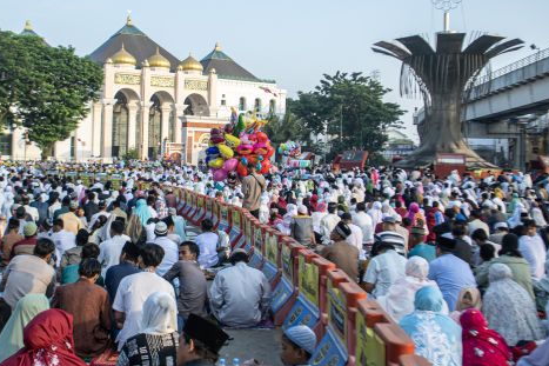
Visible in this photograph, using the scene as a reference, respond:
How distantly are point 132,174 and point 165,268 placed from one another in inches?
814

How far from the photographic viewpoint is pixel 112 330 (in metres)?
6.23

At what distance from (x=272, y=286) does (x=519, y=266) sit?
3066 millimetres

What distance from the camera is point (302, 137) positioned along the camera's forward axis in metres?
55.8

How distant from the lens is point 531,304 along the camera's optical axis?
6.65 m

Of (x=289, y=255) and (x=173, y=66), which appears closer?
(x=289, y=255)

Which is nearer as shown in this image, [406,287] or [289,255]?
[406,287]

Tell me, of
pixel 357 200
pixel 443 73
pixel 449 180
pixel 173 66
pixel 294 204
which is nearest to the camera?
pixel 294 204

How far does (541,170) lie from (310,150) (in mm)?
27760

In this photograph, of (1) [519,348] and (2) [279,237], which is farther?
(2) [279,237]

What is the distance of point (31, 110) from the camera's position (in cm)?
3824

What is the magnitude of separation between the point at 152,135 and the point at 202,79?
737 cm

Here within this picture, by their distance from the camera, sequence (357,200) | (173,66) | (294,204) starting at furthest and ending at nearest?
(173,66), (357,200), (294,204)

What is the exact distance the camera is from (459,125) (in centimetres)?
3720

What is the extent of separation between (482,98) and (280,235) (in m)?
39.8

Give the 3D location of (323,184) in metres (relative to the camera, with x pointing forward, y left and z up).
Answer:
(21.32, -1.66, -0.03)

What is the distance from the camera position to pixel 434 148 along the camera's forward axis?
36.9 m

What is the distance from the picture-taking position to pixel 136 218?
10.8 meters

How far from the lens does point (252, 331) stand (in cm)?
752

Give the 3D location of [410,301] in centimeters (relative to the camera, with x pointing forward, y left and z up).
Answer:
(618, -130, -115)

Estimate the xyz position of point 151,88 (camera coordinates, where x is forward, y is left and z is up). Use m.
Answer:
(54.24, 11.29, 8.61)

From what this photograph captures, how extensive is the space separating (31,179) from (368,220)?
12.5 meters

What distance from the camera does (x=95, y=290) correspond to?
5.77 m
